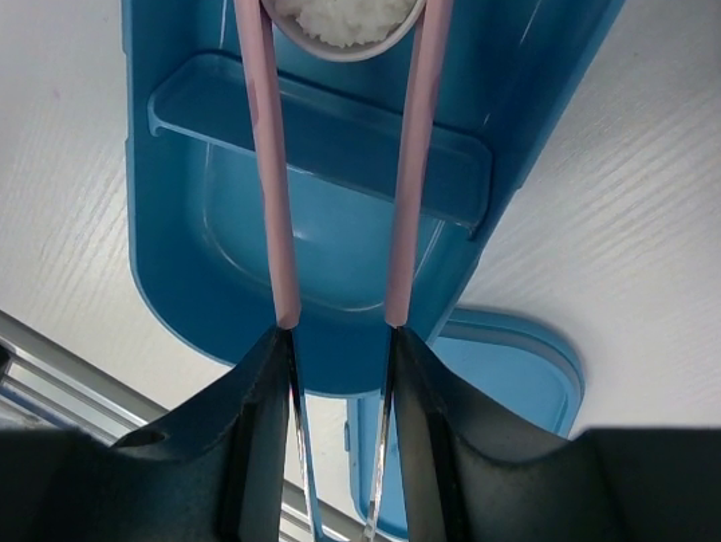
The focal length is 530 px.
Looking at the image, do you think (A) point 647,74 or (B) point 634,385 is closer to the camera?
(A) point 647,74

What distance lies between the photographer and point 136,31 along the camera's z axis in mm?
123

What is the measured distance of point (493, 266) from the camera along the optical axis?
195mm

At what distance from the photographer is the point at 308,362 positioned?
7.88 inches

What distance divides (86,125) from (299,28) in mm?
119

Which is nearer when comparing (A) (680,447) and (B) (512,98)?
(A) (680,447)

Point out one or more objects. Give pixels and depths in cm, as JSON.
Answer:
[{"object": "divider", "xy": [316, 140], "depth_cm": 15.2}, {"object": "lid", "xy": [505, 365], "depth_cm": 21.4}]

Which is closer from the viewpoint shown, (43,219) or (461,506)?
(461,506)

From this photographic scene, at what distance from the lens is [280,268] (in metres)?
0.130

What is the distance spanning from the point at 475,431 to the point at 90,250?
0.216 metres

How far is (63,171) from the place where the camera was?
0.686 ft

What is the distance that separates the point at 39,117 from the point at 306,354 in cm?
13.6

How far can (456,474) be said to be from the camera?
55 millimetres

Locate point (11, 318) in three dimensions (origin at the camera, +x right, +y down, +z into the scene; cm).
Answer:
(-19.7, 2.7, 28.9)

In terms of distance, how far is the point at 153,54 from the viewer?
0.440ft

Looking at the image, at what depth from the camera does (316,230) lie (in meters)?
0.197

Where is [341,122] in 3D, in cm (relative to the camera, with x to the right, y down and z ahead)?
(-0.6, -4.5, 15.9)

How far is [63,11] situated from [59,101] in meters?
0.034
